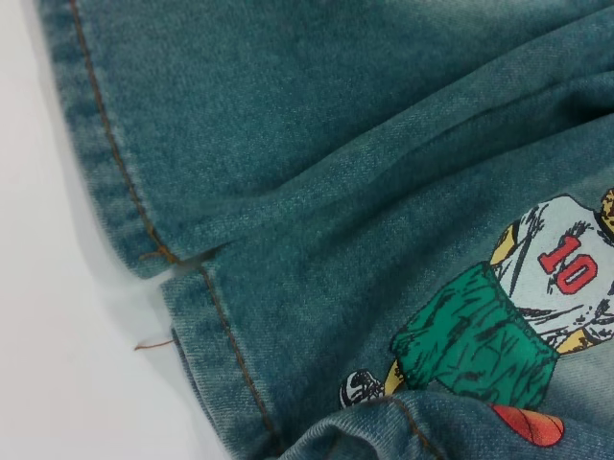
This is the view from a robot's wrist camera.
The distance from the camera to the leg hem near (145, 230) is 20.6 centimetres.
The distance between the lens and the spot at pixel (559, 283) is 23.6 centimetres.
From the spot at pixel (559, 283) to the leg hem near (145, 230) it is 16.2 centimetres.
The distance from the camera to the spot at pixel (359, 340) comes out to 21.0 centimetres.
The estimated distance from the spot at pixel (219, 237) to the spot at pixel (472, 33) is 15.0 centimetres.
